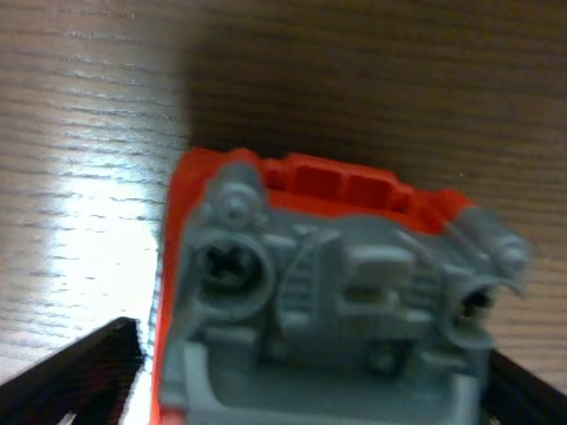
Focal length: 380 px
From the camera's viewpoint, is the surface at (294, 400) closer in than the surface at (529, 125)?
=> Yes
How far back from the lens is the red-and-grey plastic toy vehicle at (333, 283), in inches? Round it. Leave out the unit.
=> 3
Can you see whether the surface at (197, 151) or the surface at (431, 300) is farther from the camera?
=> surface at (197, 151)
In terms of distance to the camera, which is greater: the surface at (51, 366) or the surface at (527, 53)?
=> surface at (527, 53)
What is the distance between the camera and the surface at (308, 77), in inches? Round it. Leave out the unit.
=> 4
What distance is there between the surface at (197, 151) and the surface at (529, 125), in inches? Round it. Leave out the unit.
=> 4
